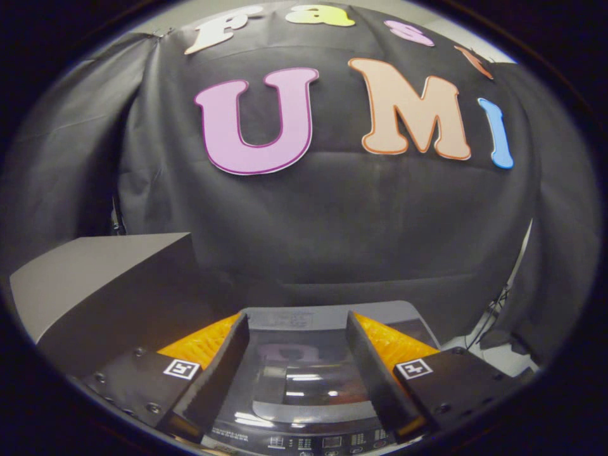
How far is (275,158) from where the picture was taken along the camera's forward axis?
1.347 ft

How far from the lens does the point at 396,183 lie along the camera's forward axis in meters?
0.42

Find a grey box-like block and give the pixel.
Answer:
(102, 285)

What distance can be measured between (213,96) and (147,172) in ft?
0.93

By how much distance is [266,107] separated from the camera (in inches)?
14.92

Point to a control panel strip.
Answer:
(305, 440)

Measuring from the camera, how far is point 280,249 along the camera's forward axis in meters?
0.48

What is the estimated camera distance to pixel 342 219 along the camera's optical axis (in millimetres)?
453

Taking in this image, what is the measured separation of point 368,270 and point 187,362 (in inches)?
19.08

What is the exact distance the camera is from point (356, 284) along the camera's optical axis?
0.51m

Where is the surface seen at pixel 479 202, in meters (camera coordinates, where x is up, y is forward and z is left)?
(0.088, 0.424, -0.490)

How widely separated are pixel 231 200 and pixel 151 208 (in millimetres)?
256

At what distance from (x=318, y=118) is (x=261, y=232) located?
0.32 metres

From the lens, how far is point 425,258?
1.575ft

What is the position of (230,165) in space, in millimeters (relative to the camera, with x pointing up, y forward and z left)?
(159, 420, 162)

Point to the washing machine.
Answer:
(299, 320)

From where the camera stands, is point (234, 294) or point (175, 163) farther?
point (234, 294)

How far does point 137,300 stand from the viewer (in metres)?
0.14

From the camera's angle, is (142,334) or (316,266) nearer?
(142,334)
